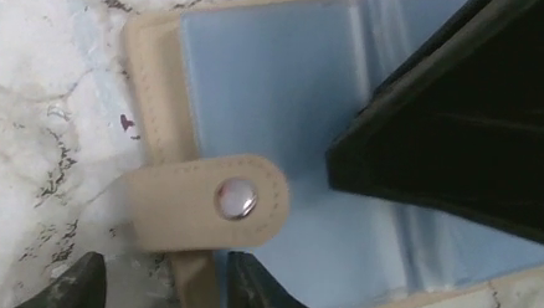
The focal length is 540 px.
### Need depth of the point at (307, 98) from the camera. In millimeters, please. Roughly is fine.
166

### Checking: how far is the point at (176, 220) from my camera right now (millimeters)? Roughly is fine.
130

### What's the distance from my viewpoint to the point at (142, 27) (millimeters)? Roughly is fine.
153

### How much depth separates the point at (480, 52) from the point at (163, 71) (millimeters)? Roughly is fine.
45

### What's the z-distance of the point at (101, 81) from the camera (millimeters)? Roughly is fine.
149

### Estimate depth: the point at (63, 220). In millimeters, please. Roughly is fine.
143

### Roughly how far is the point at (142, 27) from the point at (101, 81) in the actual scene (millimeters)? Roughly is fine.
19

